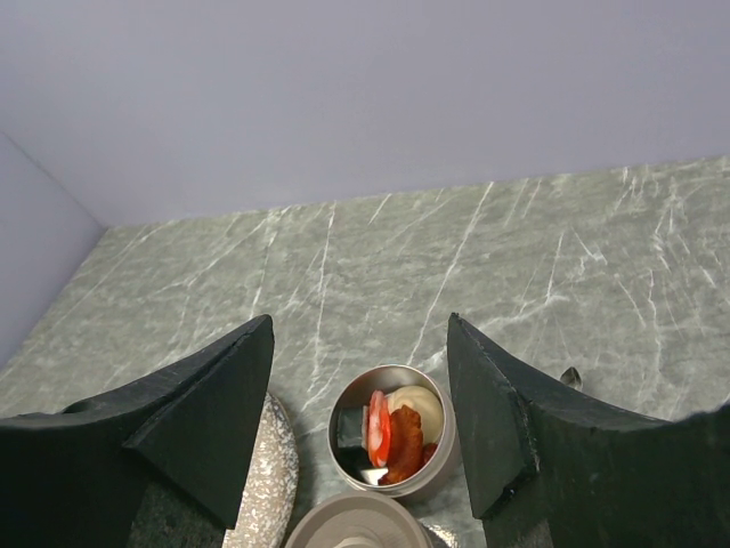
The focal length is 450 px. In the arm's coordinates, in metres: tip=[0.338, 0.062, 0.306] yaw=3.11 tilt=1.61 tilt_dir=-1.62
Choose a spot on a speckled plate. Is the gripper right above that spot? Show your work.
Speckled plate: pixel (269, 491)
Where the gripper would land: (500, 529)
Error right in the image ≈ -0.212 m
Error up in the image ≈ 0.045 m
Image right, in the arm's axes = (cos(yaw), sin(yaw)) = (cos(3.11), sin(3.11)) = (-1.000, 0.032)
Image up, in the arm's axes = (-sin(yaw), cos(yaw)) = (-0.032, -1.000)
Move = error right * image right + error up * image up = -0.212 * (-1.000, 0.032) + 0.045 * (-0.032, -1.000) = (0.211, -0.052) m
Target = tip + move = (0.338, 0.062) + (0.211, -0.052) = (0.549, 0.010) m
Length of the move = sqrt(0.211^2 + (-0.052)^2) = 0.217 m
Lined up (within 0.02 m)? 0.217 >= 0.02, so no
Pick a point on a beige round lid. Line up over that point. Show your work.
Beige round lid: pixel (354, 520)
Where the gripper would land: (500, 529)
Error right in the image ≈ -0.101 m
Error up in the image ≈ 0.002 m
Image right, in the arm's axes = (cos(yaw), sin(yaw)) = (cos(3.11), sin(3.11)) = (-1.000, 0.032)
Image up, in the arm's axes = (-sin(yaw), cos(yaw)) = (-0.032, -1.000)
Move = error right * image right + error up * image up = -0.101 * (-1.000, 0.032) + 0.002 * (-0.032, -1.000) = (0.101, -0.005) m
Target = tip + move = (0.338, 0.062) + (0.101, -0.005) = (0.439, 0.057) m
Length of the move = sqrt(0.101^2 + (-0.005)^2) = 0.101 m
Already lined up (within 0.02 m)? 0.101 >= 0.02, so no
